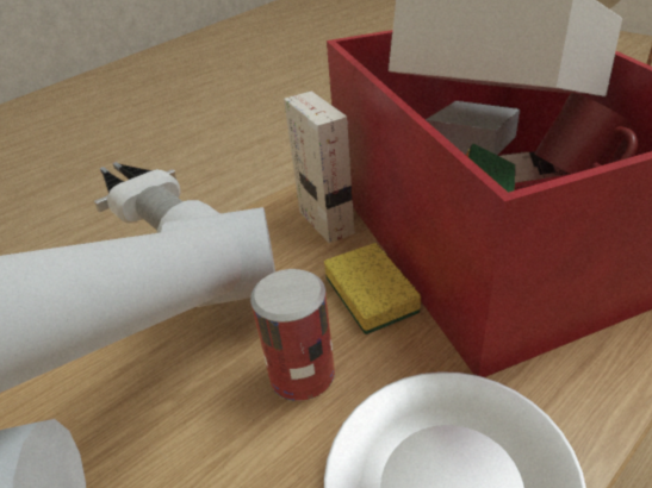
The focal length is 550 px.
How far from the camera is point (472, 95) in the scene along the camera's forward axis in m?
0.816

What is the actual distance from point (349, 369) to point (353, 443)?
3.85 inches

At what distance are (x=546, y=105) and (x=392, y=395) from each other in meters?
0.493

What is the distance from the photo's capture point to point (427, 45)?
1.890ft

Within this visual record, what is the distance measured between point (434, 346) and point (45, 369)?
0.377 meters

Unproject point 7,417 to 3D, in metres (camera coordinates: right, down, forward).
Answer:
(-0.305, 0.168, 0.565)

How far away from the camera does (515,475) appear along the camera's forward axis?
17.88 inches

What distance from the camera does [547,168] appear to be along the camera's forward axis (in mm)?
668

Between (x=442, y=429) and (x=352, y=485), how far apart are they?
0.100 metres

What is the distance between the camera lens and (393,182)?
0.614 meters

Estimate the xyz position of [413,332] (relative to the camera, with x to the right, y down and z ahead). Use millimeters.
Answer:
(97, 99, 598)

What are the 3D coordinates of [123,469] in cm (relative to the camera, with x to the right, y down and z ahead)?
(-17.8, 20.1, 50.7)

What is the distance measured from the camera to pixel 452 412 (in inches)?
19.88

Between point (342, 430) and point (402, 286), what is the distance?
0.627ft

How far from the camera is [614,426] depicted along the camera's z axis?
1.584 feet

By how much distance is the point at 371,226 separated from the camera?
0.738 m

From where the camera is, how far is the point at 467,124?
2.196 ft

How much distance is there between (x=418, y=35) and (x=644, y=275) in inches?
13.73
